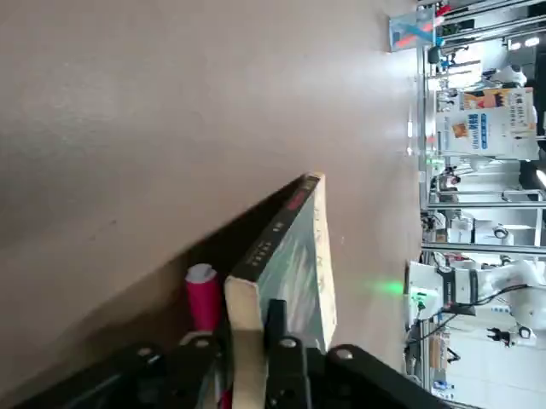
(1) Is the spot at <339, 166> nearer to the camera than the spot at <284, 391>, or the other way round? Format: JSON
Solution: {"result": "spot at <284, 391>"}
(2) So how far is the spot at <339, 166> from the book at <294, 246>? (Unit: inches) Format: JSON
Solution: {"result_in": 9.5}
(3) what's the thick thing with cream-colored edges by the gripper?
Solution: It's a thick book with a dark spine and a greenish cover.
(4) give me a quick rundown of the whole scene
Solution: The view is turned sideways, with a black gripper at the bottom edge around a thick book and a pink object with a pale end next to it, on a smooth brownish surface. A clear container with colorful items sits near the far edge of the surface. Beyond that are metal frames, white robot arms and a printed bag or package, plus a green glow on the surface.
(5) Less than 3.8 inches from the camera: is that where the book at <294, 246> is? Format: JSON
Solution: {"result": false}
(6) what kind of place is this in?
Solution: It looks like a robotics lab or workshop, with white robot arms and metal framing in the background.
